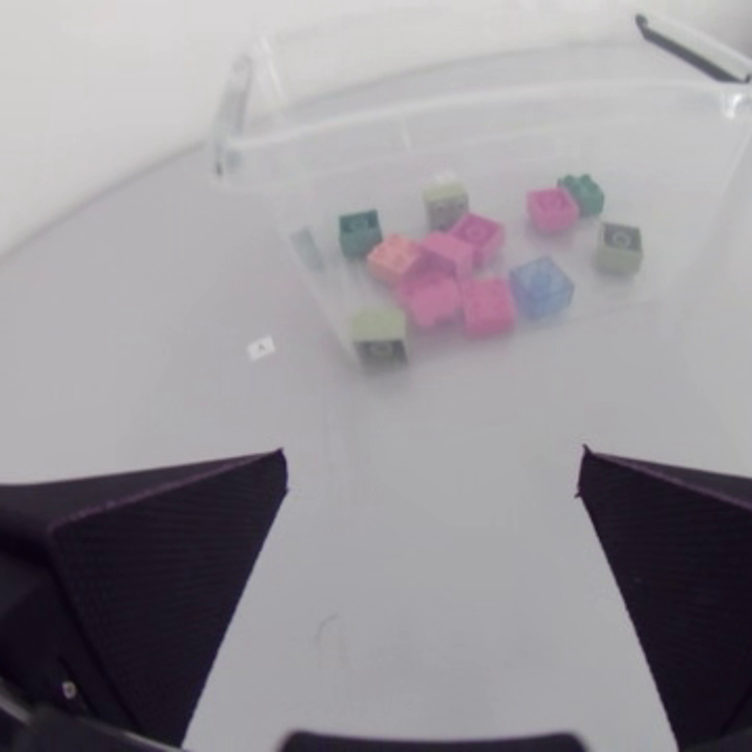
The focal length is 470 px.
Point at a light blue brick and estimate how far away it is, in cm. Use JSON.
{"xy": [539, 289], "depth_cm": 26.4}
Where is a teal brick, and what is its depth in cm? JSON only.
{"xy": [362, 235], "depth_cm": 19.6}
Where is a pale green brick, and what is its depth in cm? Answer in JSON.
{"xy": [383, 337], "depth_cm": 26.8}
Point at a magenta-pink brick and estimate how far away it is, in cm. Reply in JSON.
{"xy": [550, 209], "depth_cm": 20.3}
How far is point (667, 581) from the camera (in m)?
0.065
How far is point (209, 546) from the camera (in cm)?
7.0
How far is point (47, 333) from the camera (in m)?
0.343
